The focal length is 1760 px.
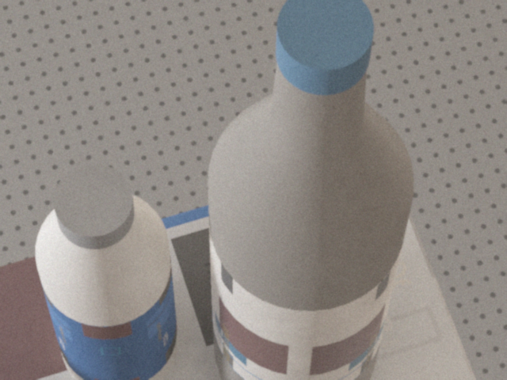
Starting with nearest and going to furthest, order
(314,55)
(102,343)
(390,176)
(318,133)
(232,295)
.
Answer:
(314,55), (318,133), (390,176), (232,295), (102,343)

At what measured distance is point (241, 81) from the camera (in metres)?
1.916

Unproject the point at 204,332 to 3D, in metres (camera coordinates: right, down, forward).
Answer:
(-0.023, 0.066, 0.820)

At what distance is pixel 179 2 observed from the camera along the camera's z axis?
1955 millimetres

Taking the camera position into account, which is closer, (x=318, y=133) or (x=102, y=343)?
(x=318, y=133)

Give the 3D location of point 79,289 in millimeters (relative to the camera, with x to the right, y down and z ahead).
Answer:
(-69, 39, 694)

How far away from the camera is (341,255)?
62.7 centimetres

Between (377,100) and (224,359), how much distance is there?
1.154 metres

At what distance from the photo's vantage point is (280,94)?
1.868ft

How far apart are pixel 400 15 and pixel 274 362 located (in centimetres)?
126.3

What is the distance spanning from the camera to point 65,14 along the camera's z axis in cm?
194.8

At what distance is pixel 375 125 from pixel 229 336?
158mm

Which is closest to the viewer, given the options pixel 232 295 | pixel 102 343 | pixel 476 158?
pixel 232 295

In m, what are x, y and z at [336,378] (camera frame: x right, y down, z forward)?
(0.035, 0.081, 0.750)

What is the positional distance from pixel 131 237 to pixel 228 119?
3.992 feet

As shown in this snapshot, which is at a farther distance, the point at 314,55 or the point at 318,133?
the point at 318,133

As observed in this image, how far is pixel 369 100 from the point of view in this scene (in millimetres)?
1908

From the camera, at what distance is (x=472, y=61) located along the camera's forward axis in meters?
1.928

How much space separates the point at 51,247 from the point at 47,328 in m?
0.134

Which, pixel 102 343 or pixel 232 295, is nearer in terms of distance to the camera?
pixel 232 295

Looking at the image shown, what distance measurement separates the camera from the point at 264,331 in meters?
0.697

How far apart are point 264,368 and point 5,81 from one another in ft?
4.009

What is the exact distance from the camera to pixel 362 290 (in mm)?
660
